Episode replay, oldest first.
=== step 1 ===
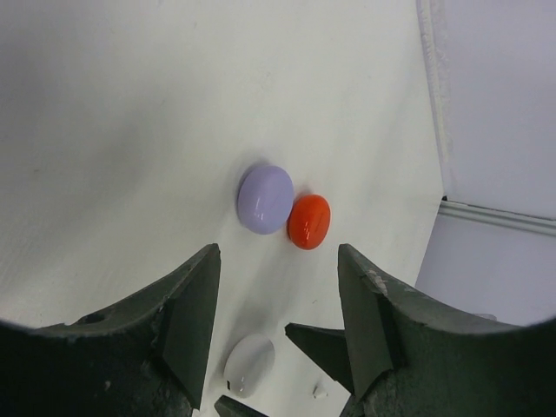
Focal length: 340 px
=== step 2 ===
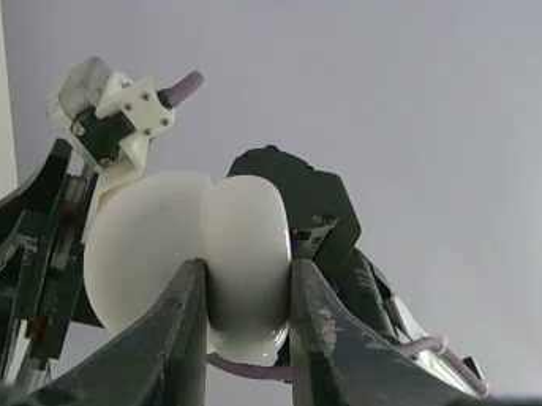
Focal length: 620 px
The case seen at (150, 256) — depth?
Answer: approximately 15.2 cm
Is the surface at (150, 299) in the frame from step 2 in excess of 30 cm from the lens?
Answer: no
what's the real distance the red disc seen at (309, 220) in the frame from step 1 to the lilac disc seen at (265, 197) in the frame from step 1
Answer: approximately 6.7 cm
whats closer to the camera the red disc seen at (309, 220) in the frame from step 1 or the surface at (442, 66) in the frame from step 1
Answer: the red disc seen at (309, 220) in the frame from step 1
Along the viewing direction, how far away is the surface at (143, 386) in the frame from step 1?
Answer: approximately 6.4 cm
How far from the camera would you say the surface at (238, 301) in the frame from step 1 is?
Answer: approximately 25.4 cm
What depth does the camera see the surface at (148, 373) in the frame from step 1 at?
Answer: approximately 6.7 cm
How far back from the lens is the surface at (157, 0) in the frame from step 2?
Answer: approximately 73.0 cm
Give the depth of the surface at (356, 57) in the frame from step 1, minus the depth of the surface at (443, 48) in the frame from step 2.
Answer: -48.5 cm
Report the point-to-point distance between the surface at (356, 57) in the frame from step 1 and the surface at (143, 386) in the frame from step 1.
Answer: approximately 33.5 cm
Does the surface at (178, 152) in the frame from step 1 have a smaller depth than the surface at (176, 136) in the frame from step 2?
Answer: yes
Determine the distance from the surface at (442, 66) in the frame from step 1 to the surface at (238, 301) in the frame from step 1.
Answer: approximately 47.3 cm
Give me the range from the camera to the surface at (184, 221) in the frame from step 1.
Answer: approximately 19.7 cm
